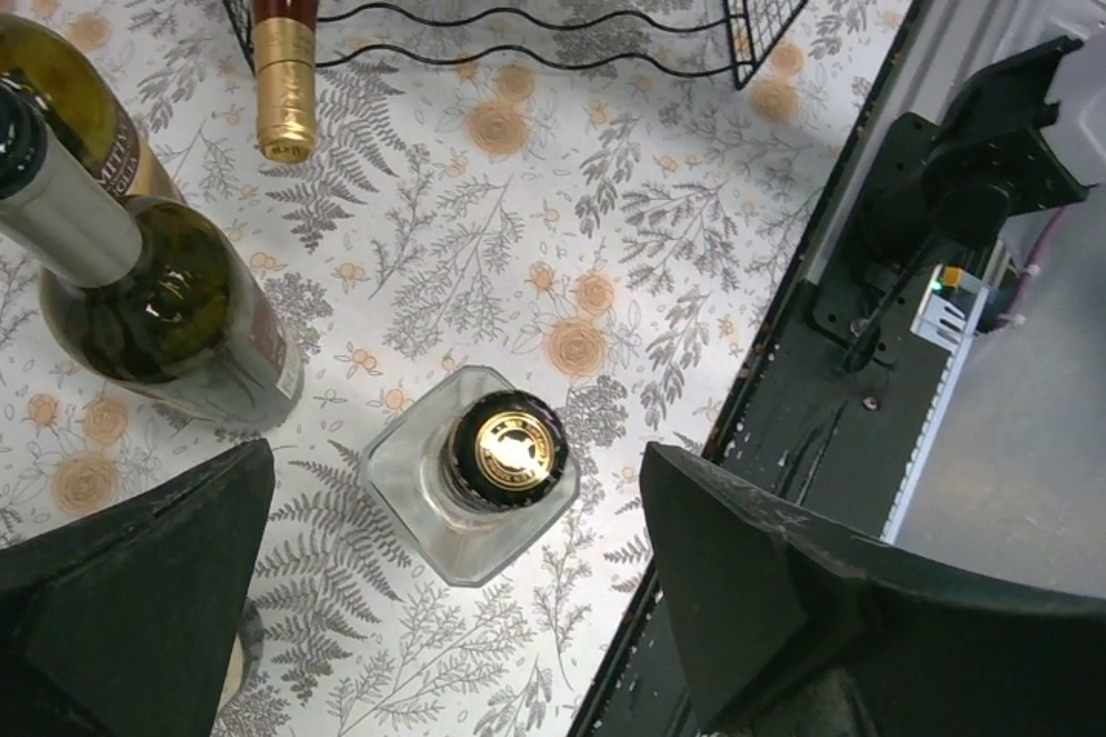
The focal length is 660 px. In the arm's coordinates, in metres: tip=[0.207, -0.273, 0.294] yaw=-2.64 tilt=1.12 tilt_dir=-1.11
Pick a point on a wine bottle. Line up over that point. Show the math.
Wine bottle: at (273, 34)
Going straight down, the gripper lands at: (453, 461)
Offset right in the picture ≈ -0.079 m
Offset up in the picture ≈ 0.218 m
Picture right, in the arm's axes = (cos(yaw), sin(yaw)) = (cos(-2.64), sin(-2.64)) = (-0.877, -0.481)
Picture up, in the arm's axes = (-sin(yaw), cos(yaw)) = (0.481, -0.877)
Move = offset right × picture right + offset up × picture up = -0.079 × (-0.877, -0.481) + 0.218 × (0.481, -0.877) = (0.174, -0.153) m
New position = tip + move = (0.207, -0.273) + (0.174, -0.153) = (0.381, -0.426) m
Distance to move = √(0.174² + (-0.153)²) = 0.232 m
Lined up already (within 0.02 m)? 0.232 ≥ 0.02, so no
